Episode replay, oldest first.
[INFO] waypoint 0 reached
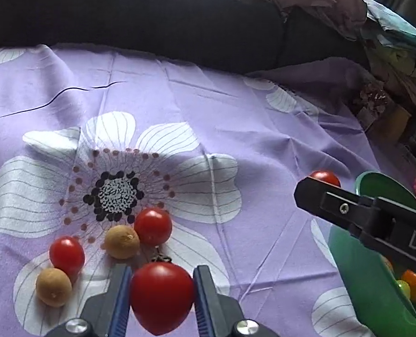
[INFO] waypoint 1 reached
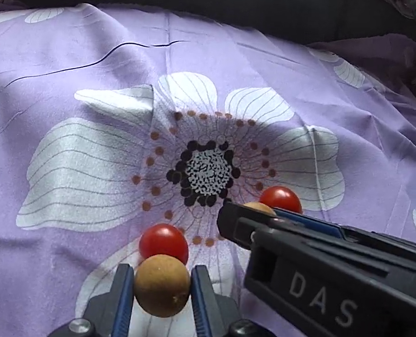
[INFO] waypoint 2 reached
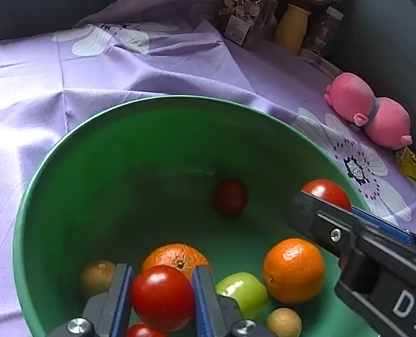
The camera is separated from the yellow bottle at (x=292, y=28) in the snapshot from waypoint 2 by 570 mm.
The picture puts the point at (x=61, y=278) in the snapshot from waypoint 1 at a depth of 102 mm.
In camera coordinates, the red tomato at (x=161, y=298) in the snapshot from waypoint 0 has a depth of 95 mm.
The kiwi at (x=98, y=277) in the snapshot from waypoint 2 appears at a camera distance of 139 mm.
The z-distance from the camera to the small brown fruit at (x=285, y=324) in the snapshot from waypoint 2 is 152 mm.
